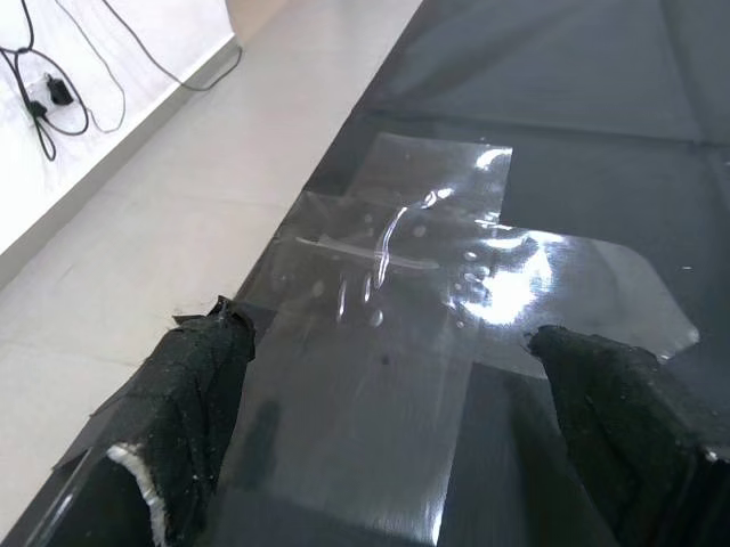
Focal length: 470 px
| the point at (441, 292) depth (from camera) (mm) | 174 |
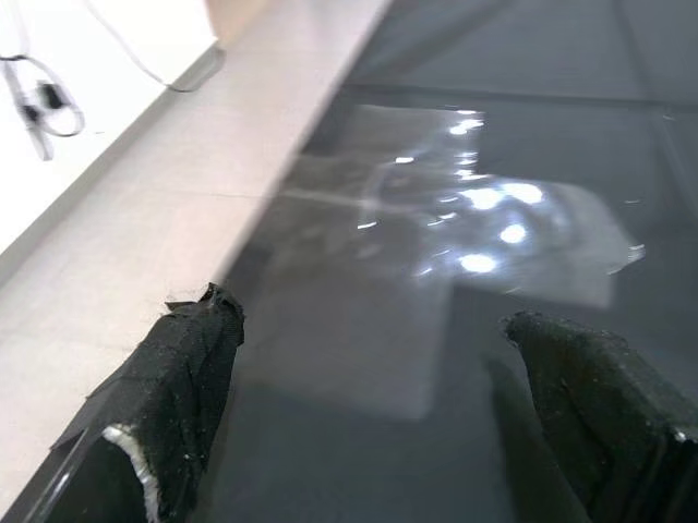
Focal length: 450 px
| the point at (622, 244) depth (from camera) (mm) | 176 |
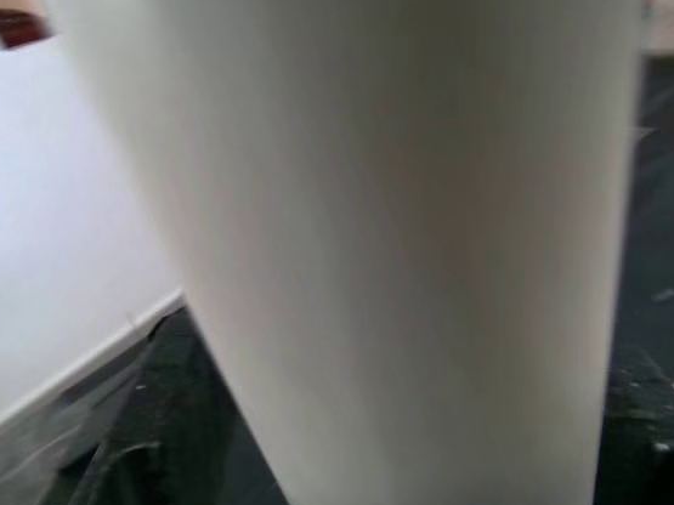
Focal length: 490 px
| the point at (585, 471) depth (from camera) (mm) | 62 |
